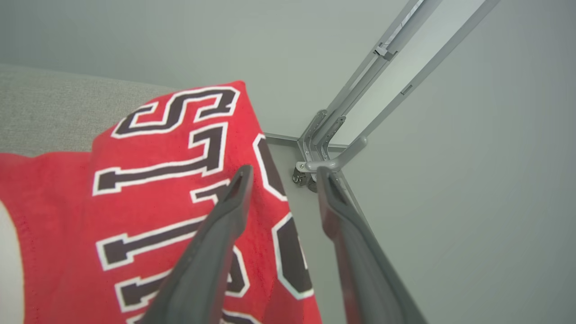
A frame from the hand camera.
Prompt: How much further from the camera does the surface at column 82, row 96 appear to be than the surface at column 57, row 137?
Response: 43 mm

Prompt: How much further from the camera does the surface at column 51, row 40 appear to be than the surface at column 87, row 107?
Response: 197 mm

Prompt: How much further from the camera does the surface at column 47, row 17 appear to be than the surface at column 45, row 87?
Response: 170 mm

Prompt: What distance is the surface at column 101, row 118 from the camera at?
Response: 232 mm

